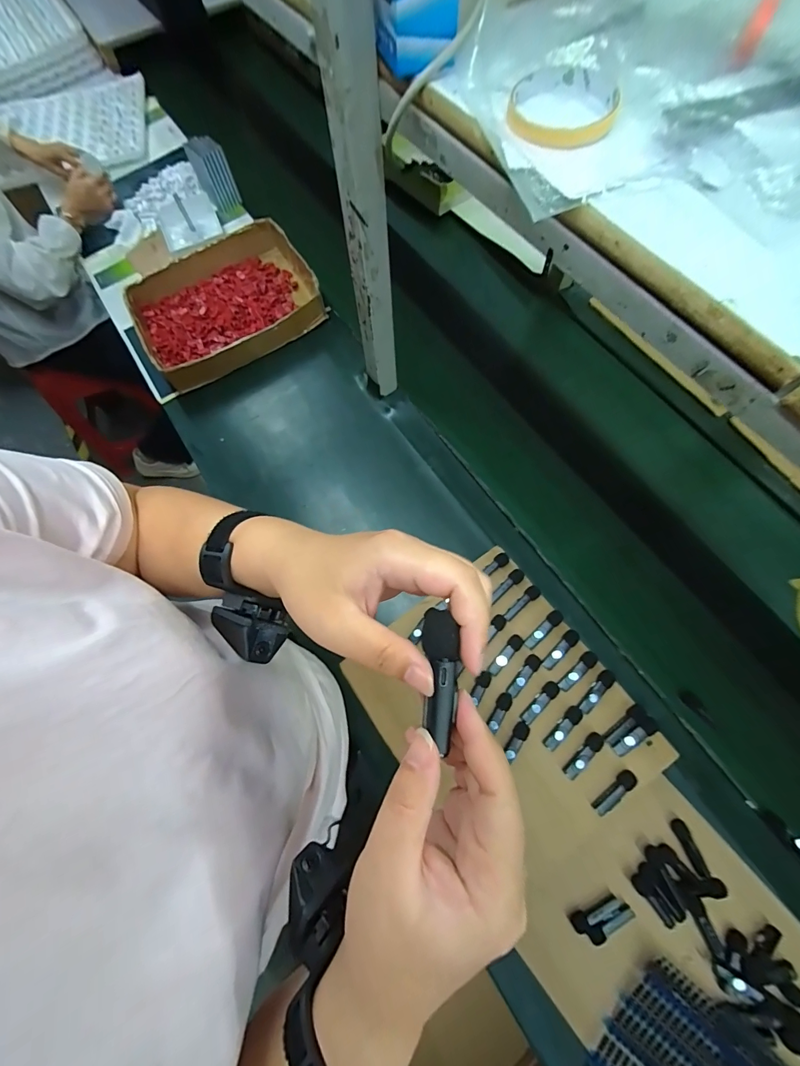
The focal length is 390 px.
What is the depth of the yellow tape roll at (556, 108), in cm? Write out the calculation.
Edge pixels: (506, 108), (619, 107)
Actual size across the line of sight ≈ 8.7 cm
Size in pixels = √((619 - 506)² + (108 - 107)²) = 113 px
Depth = focal length × actual size / size in pixels = 390 × 8.7 / 113 = 30.0 cm
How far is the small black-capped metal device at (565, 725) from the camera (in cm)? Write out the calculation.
Edge pixels: (580, 708), (546, 748)
Actual size across the line of sight ≈ 6.7 cm
Size in pixels = √((580 - 546)² + (748 - 708)²) = 52 px
Depth = focal length × actual size / size in pixels = 390 × 6.7 / 52 = 50.2 cm
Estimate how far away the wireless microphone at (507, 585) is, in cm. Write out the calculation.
Edge pixels: (492, 598), (523, 572)
Actual size across the line of sight ≈ 6.0 cm
Size in pixels = √((523 - 492)² + (598 - 572)²) = 40 px
Depth = focal length × actual size / size in pixels = 390 × 6.0 / 40 = 58.5 cm
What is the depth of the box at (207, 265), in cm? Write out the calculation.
Edge pixels: (144, 348), (307, 263)
Actual size across the line of sight ≈ 38.4 cm
Size in pixels = √((307 - 144)² + (348 - 263)²) = 184 px
Depth = focal length × actual size / size in pixels = 390 × 38.4 / 184 = 81.4 cm
